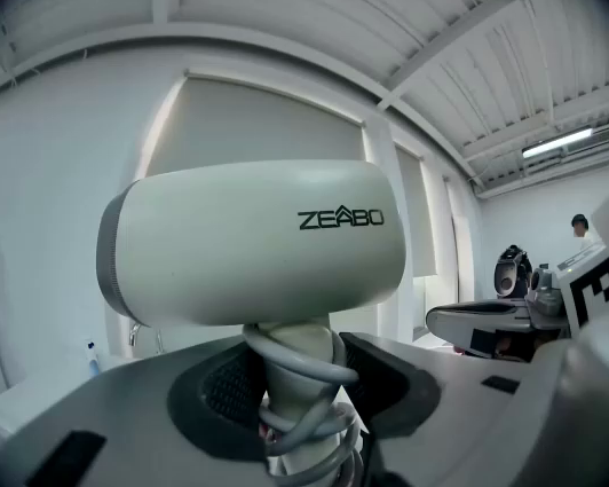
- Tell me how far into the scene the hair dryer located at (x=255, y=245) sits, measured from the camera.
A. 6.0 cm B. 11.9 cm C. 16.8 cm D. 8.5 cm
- A. 6.0 cm
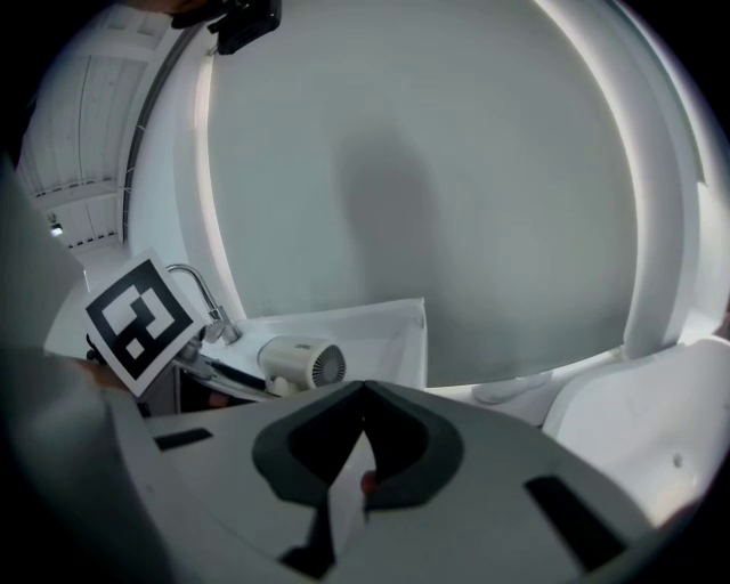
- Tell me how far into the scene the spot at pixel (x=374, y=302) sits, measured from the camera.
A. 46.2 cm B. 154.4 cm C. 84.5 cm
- A. 46.2 cm
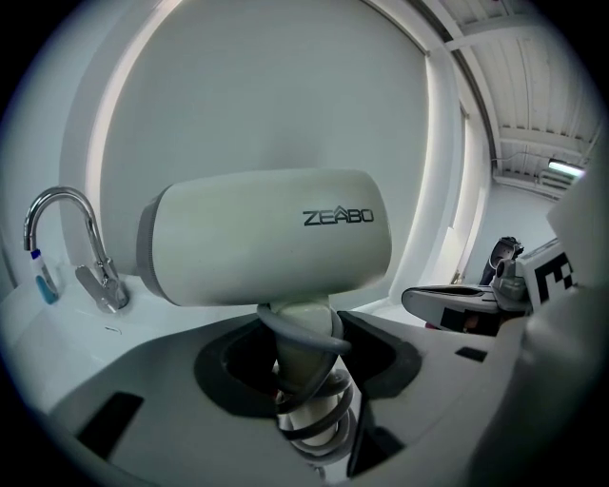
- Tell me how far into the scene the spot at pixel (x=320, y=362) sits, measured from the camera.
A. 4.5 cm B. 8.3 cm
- B. 8.3 cm
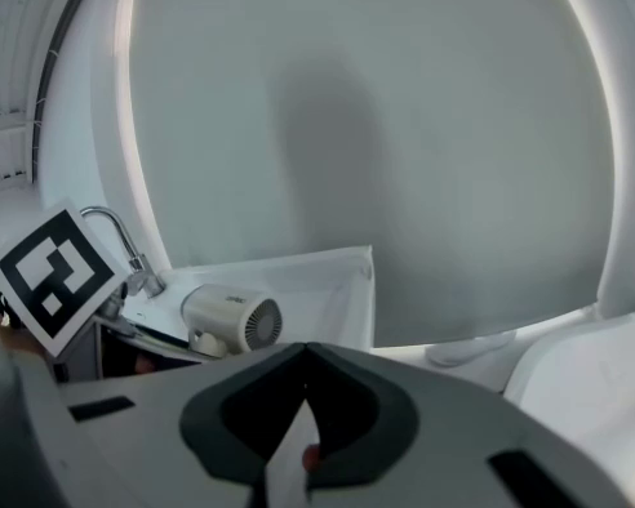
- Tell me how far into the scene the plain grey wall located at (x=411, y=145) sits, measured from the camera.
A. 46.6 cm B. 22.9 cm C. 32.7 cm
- C. 32.7 cm
